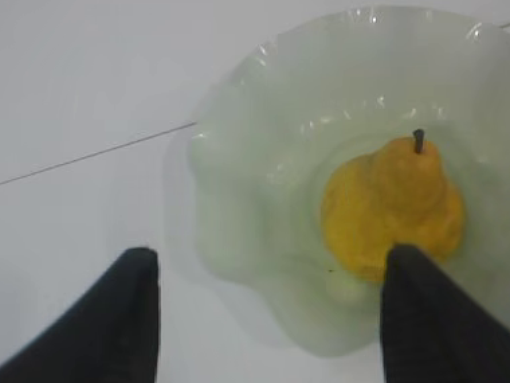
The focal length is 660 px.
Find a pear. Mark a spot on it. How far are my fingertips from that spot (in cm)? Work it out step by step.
Where the fingertips would meet: pixel (269, 293), depth ≈ 12.0 cm
Pear: pixel (393, 211), depth ≈ 32.6 cm
Ahead = object depth - fingertip depth = 32.6 - 12.0 = 20.6 cm
Right of the fingertips ≈ 6.6 cm
Down from the fingertips ≈ 1.4 cm
Total distance = √(ahead² + right² + down²) = √(20.6² + 6.6² + 1.4²) = 21.7 cm
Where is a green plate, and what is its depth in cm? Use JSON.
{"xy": [257, 121], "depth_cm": 41.6}
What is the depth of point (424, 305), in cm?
9.4
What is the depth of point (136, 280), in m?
0.102
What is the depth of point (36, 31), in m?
0.560
